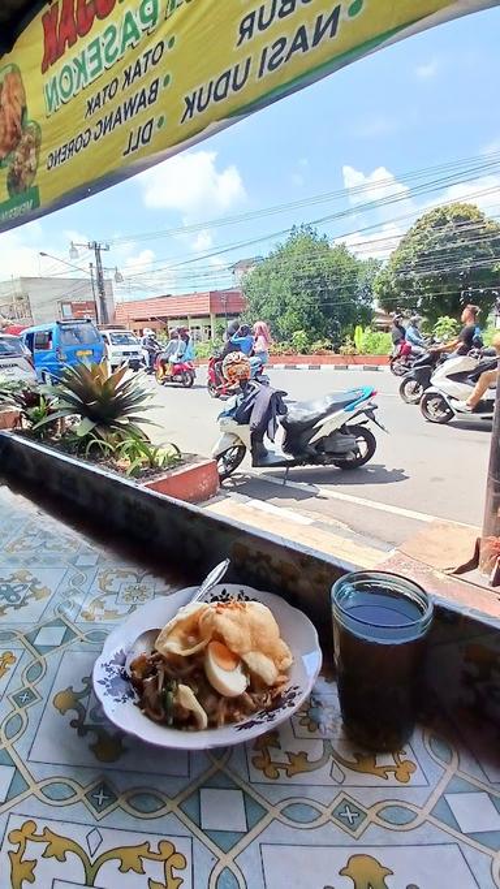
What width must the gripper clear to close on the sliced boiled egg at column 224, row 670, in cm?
3.4 centimetres

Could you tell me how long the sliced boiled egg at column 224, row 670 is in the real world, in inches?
2.1 inches

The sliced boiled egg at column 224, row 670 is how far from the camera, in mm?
511 millimetres

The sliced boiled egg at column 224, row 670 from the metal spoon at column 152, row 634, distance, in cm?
11.3 centimetres

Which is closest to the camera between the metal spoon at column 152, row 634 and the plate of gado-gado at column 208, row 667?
The plate of gado-gado

